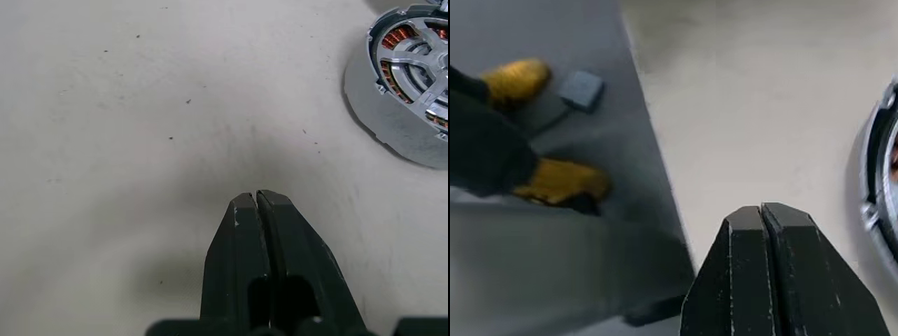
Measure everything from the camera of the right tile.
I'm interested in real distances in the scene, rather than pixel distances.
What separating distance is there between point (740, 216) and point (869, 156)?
0.216 ft

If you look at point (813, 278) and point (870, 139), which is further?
point (870, 139)

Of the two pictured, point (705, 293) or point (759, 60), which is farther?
point (759, 60)

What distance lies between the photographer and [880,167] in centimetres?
12.6

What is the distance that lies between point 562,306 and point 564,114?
29.13 inches

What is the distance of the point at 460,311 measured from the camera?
0.234 metres

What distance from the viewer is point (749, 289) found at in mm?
65

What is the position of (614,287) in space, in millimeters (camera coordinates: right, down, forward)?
(-46, 95, 349)

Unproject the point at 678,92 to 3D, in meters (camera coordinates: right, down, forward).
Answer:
(0.002, -0.027, 0.162)

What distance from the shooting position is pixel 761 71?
159 millimetres

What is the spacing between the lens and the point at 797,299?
0.206 ft

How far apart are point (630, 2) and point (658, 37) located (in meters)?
0.020

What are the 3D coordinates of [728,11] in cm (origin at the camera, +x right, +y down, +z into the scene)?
(2.1, -6.0, 16.9)

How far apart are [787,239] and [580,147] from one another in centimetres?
90.9

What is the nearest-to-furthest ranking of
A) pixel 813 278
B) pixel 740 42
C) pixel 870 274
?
pixel 813 278 → pixel 870 274 → pixel 740 42

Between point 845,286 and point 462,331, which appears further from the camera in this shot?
point 462,331

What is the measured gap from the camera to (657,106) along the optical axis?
6.35 inches

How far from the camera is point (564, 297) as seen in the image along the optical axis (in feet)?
0.970

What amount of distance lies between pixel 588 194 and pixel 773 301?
33.30 inches

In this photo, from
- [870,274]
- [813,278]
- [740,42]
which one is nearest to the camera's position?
[813,278]

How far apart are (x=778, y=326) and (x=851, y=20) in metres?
0.136

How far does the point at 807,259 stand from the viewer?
2.76 inches

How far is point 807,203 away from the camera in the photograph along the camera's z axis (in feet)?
0.463
